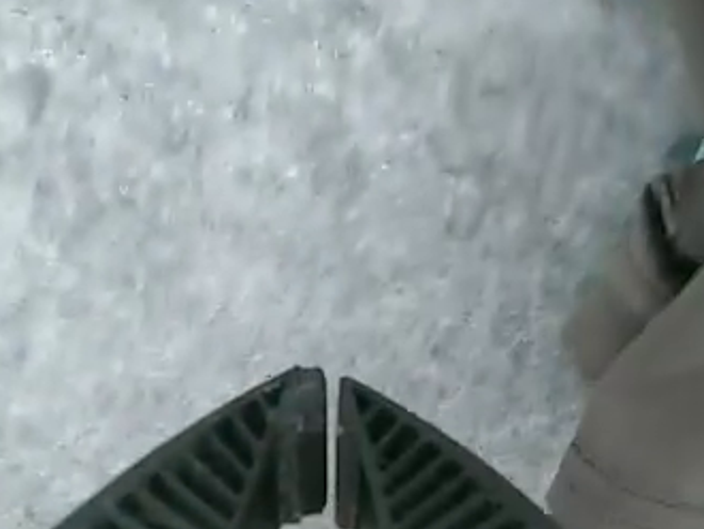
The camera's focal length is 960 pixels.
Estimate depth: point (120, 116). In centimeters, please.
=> 21.2
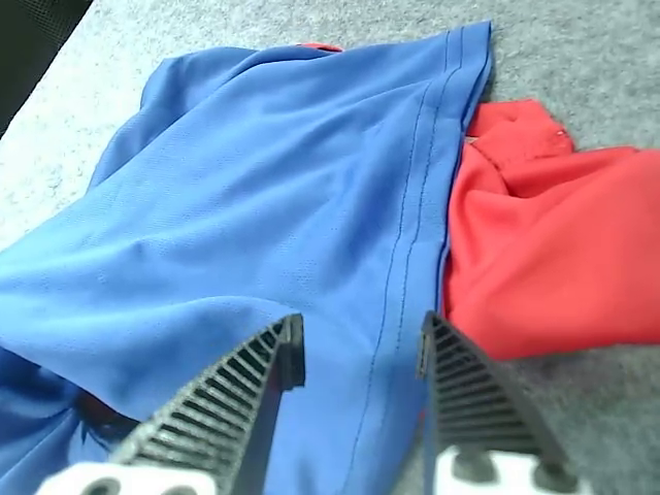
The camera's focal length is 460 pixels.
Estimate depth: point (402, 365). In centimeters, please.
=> 14.5
